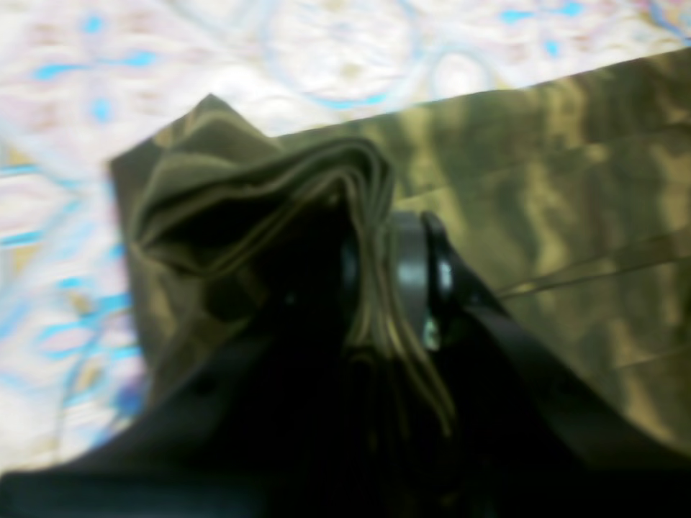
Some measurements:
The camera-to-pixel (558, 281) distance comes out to 205mm.
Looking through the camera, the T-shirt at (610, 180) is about 213mm away.
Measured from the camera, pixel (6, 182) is 199mm away.
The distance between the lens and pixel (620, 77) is 233mm.
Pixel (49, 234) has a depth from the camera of 195mm.
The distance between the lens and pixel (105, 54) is 214mm.
